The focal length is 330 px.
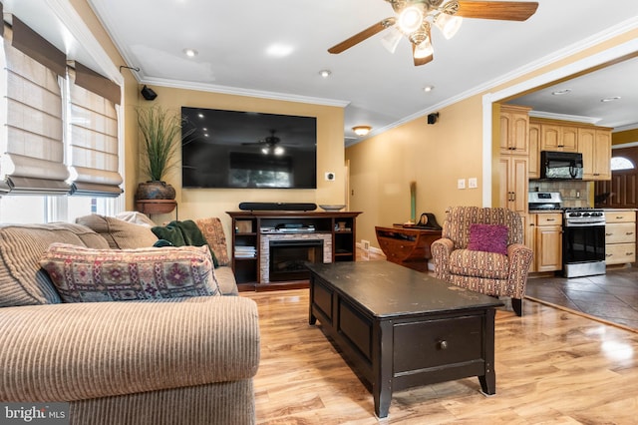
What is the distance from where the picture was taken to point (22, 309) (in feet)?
2.73

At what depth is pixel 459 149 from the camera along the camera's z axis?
4207 millimetres

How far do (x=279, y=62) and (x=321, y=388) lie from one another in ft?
9.43

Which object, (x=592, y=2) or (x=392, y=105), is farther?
(x=392, y=105)

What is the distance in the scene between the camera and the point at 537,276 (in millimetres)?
4273

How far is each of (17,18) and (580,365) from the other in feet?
12.3

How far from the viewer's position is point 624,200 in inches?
239

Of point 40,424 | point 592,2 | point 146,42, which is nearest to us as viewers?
point 40,424

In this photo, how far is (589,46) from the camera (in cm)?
277

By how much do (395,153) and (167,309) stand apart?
526 centimetres

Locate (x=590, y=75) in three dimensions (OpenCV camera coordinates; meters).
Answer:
(2.89, -1.46, 3.46)

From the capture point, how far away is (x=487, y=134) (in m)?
3.77

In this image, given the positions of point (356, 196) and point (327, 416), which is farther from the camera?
point (356, 196)

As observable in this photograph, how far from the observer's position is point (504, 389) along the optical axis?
1.65 meters

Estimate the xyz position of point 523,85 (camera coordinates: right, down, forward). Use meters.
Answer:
(2.11, -1.31, 3.34)

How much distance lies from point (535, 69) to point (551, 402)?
10.00ft

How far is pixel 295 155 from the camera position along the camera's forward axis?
4.16m

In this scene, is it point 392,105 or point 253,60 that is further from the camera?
point 392,105

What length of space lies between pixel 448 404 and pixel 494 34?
2750 mm

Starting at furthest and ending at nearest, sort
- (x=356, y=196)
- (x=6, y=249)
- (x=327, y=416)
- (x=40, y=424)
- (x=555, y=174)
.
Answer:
(x=356, y=196)
(x=555, y=174)
(x=327, y=416)
(x=6, y=249)
(x=40, y=424)

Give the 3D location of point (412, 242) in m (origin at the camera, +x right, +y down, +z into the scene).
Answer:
(1.23, 0.40, 4.28)

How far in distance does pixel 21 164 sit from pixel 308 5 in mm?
2005

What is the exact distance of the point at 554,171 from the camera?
456cm
